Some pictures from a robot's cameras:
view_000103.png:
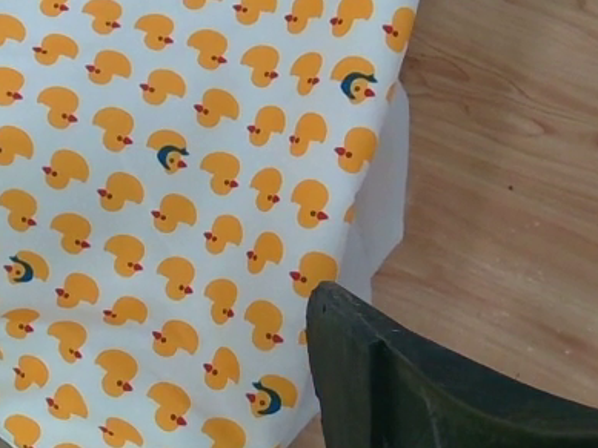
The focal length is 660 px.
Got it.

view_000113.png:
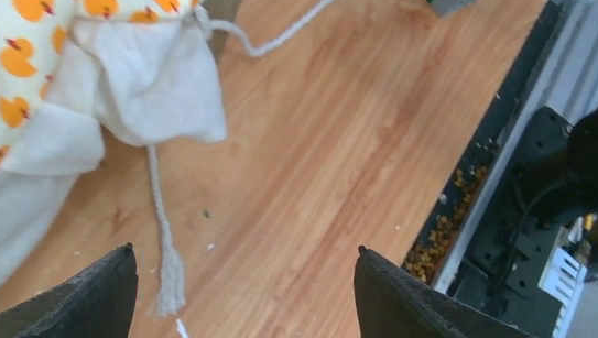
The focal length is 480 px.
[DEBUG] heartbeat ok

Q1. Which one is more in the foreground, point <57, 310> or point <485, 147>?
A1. point <57, 310>

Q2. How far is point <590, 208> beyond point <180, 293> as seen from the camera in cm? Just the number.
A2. 7.6

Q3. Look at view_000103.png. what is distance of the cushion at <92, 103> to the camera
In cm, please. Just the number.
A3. 23.6

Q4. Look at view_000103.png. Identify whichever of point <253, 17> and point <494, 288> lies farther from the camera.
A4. point <494, 288>

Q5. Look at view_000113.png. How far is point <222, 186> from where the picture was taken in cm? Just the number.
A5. 37.5

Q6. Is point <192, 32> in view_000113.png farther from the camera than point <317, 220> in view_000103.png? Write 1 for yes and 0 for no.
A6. 1

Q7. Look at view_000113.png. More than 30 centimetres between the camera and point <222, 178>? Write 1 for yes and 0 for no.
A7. 1

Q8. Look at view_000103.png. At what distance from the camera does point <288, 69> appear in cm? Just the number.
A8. 24.4

